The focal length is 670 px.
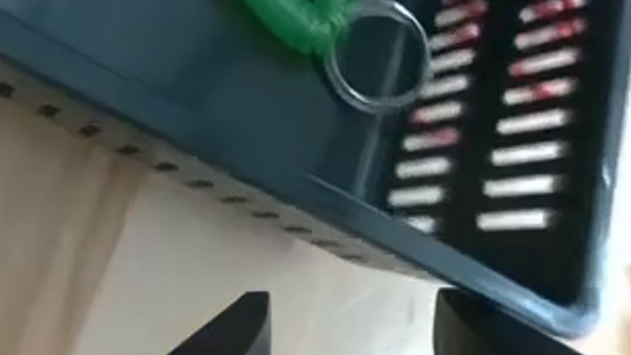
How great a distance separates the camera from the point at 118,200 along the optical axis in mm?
129

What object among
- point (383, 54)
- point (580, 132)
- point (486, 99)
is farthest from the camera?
point (383, 54)

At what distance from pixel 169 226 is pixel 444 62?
2.94 inches

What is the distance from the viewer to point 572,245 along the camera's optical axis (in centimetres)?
11.1

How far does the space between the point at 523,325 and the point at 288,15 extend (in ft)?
0.270

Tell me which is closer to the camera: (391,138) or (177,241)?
(177,241)

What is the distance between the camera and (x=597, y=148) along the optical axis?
116 mm

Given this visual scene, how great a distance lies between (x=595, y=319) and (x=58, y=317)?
94 mm

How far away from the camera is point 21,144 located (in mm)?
122

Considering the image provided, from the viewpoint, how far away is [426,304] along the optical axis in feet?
0.541

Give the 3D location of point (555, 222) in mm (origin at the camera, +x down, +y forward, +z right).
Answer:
(8, 116, 41)

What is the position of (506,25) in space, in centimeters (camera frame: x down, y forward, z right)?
(-3.3, 14.7, 4.1)

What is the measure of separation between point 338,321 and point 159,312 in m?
0.042

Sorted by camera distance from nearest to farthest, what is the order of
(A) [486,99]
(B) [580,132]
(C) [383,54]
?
(B) [580,132], (A) [486,99], (C) [383,54]

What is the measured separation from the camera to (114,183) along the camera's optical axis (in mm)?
129

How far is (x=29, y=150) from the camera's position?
12.2cm

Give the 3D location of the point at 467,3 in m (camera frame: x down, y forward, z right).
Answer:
(-0.042, 0.161, 0.036)

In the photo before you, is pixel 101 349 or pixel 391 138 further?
pixel 391 138

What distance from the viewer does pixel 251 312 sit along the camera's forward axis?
9.4cm

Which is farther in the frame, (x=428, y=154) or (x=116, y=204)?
(x=428, y=154)

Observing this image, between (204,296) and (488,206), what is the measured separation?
60 millimetres

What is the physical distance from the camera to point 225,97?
14.1cm

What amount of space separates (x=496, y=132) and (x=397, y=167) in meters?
0.027
